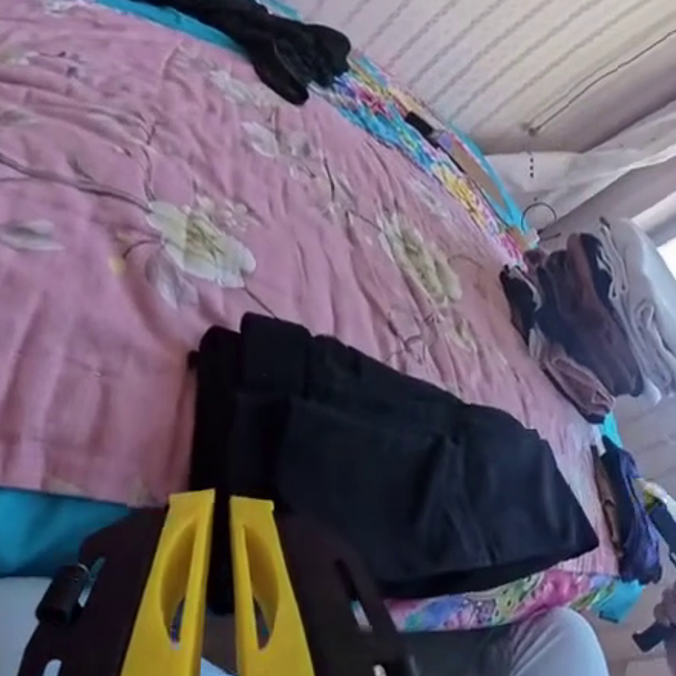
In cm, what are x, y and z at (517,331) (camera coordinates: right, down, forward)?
(41.2, -3.4, 99.2)

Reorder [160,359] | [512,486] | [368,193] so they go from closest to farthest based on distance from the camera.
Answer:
[160,359] → [512,486] → [368,193]

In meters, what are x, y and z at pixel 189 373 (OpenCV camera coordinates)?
(-0.112, 0.024, 0.317)

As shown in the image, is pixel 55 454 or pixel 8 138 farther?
pixel 8 138

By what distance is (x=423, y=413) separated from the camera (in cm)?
46.2

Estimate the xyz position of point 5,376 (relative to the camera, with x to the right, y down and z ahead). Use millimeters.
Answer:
(-204, 9, 218)

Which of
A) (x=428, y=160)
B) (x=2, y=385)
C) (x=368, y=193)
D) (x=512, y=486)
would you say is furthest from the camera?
(x=428, y=160)

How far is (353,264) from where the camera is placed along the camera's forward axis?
60.6cm

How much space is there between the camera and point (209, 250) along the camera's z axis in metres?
0.405

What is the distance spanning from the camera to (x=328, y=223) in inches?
24.95

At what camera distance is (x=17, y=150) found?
32.1 centimetres

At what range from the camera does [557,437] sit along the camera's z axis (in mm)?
846

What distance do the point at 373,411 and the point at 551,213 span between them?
2610mm

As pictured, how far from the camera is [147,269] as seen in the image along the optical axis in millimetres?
340

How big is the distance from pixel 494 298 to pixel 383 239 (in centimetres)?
36.6

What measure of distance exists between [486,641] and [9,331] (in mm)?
836

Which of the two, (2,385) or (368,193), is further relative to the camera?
(368,193)

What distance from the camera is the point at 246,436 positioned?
11.76 inches

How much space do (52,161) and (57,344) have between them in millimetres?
205

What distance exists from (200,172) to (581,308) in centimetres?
82.6

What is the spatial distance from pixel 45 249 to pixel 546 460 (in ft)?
2.278

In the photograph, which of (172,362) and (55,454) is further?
(172,362)

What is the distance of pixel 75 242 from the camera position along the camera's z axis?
1.009ft
